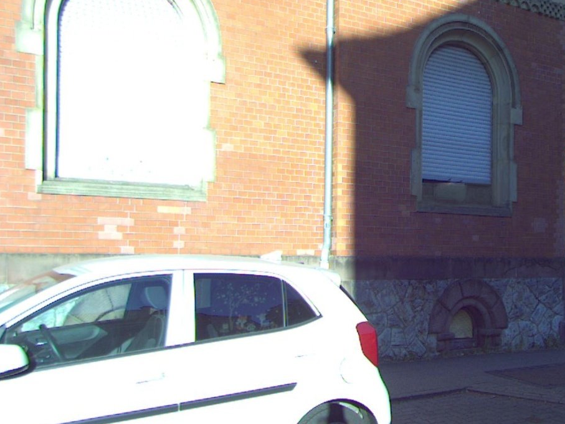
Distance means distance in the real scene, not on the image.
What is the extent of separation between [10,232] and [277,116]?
10.7 feet

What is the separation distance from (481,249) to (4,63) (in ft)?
21.3

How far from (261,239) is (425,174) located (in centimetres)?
275

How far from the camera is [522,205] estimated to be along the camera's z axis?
9286mm

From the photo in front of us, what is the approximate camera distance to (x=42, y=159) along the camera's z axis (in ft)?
22.8

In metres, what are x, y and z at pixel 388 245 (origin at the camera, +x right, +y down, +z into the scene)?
(1.46, 0.43, 8.28)

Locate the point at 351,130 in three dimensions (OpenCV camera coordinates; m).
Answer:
(0.91, -1.02, 8.07)

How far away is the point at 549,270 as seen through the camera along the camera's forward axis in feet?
30.8

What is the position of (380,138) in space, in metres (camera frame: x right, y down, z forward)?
(1.34, -0.96, 8.27)

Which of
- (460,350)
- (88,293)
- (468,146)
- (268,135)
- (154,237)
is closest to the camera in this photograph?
(88,293)

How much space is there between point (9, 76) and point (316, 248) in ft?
12.8

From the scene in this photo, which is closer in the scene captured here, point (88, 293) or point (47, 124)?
point (88, 293)

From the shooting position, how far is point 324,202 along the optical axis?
8044 mm

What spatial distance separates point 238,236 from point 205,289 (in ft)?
12.8

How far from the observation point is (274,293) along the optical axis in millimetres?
3913

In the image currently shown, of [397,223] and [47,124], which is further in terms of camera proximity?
[397,223]

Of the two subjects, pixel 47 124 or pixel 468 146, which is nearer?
pixel 47 124

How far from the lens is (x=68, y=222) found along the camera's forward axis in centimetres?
684

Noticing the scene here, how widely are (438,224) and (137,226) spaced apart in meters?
4.12

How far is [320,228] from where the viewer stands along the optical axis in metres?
8.04

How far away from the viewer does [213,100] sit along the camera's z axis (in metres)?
7.59

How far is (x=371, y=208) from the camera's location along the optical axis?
815 centimetres

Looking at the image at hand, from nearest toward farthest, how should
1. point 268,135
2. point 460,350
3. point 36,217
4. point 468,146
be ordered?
point 36,217
point 268,135
point 460,350
point 468,146
